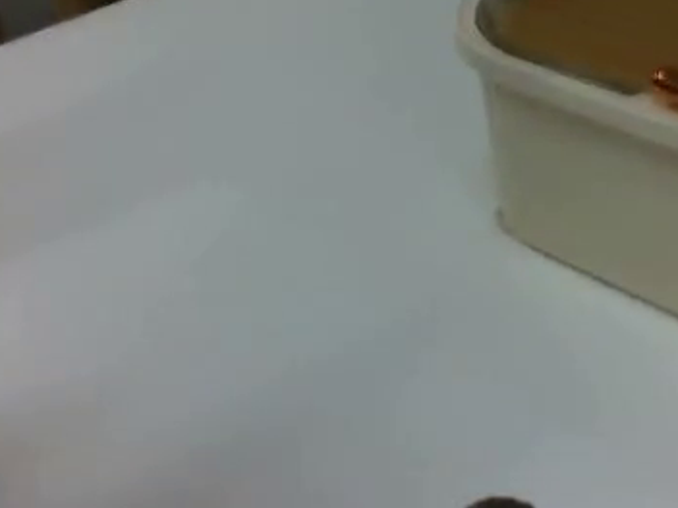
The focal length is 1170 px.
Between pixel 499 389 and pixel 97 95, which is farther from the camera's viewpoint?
pixel 97 95

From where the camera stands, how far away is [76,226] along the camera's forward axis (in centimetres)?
77.3

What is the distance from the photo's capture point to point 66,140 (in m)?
0.864

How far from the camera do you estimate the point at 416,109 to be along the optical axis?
0.827 m

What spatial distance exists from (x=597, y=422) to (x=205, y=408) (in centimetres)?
20.2

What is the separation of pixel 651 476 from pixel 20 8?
1.610 metres

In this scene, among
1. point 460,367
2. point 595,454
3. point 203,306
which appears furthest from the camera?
point 203,306

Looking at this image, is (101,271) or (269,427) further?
(101,271)

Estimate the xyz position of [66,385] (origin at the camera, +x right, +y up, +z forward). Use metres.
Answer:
(-0.146, -0.071, 0.652)

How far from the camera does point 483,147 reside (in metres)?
0.776

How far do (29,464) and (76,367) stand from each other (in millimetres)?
70

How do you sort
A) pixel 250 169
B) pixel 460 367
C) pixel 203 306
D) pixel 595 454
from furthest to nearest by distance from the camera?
pixel 250 169, pixel 203 306, pixel 460 367, pixel 595 454

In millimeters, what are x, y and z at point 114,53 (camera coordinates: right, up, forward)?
(-178, 160, 962)

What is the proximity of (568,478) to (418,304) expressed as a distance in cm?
15.3

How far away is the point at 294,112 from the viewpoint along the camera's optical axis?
84.9cm

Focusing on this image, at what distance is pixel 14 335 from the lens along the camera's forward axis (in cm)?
69.4

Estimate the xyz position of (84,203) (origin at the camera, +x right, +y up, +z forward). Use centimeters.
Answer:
(-16.7, 3.3, 79.4)

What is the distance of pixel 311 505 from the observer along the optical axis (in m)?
0.556

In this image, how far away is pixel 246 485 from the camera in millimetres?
572

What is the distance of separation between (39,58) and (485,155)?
1.328 feet

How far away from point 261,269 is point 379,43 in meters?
0.279

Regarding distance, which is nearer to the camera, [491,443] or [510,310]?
[491,443]

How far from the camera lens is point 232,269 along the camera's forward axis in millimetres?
712
